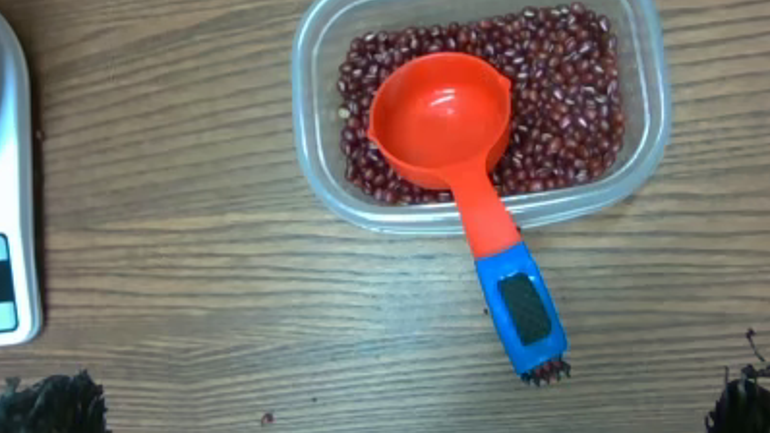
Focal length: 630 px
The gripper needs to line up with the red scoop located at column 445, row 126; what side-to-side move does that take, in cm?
1.5 centimetres to the right
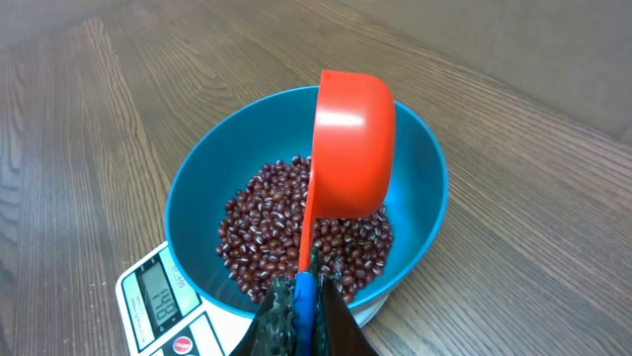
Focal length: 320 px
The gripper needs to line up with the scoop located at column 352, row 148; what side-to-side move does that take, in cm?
1.5 centimetres to the right
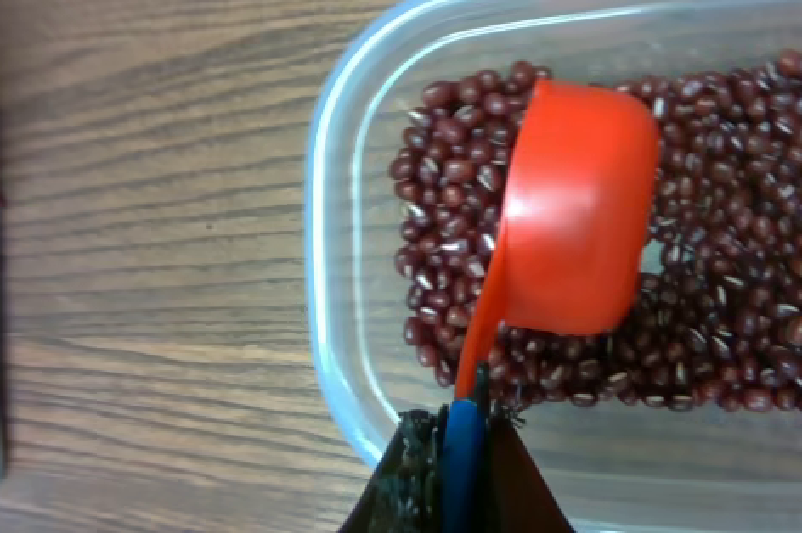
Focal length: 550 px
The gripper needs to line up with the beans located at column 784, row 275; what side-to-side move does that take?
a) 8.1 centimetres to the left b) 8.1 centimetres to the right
b
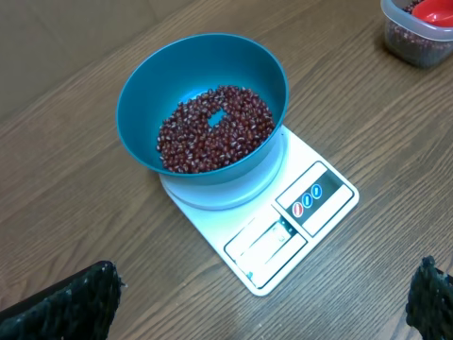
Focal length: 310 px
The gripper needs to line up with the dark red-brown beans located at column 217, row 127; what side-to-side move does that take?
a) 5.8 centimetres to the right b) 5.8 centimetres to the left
b
